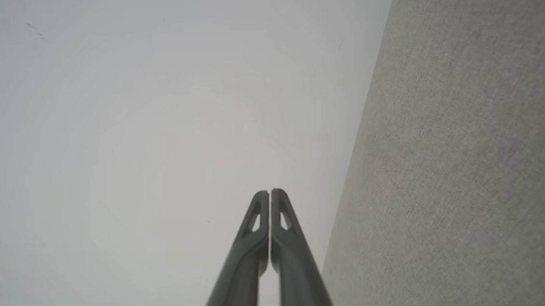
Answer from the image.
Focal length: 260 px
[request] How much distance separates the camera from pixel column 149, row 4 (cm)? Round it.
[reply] 48
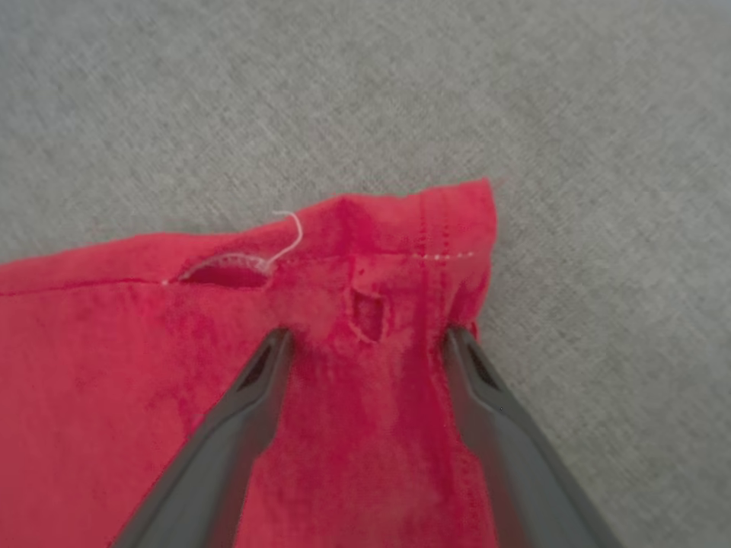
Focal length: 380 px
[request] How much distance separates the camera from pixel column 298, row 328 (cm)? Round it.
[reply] 11
